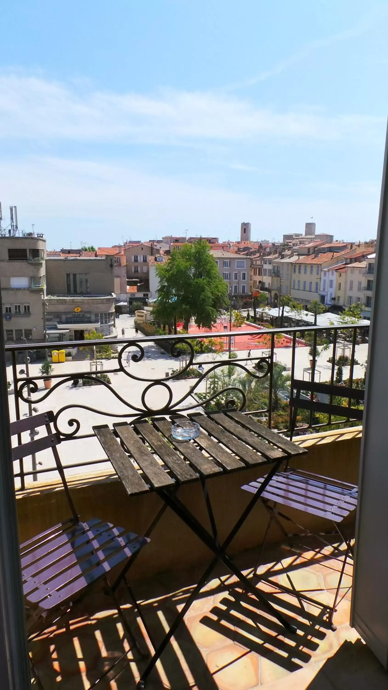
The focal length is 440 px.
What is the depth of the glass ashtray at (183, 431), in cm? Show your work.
Endpoints: (170, 431), (199, 431)
Physical size ≈ 13.8 cm
Size in pixels = 199 − 170 = 29 px
Depth = focal length × physical size ÷ size in pixels = 440 × 13.8 ÷ 29 = 209.4 cm
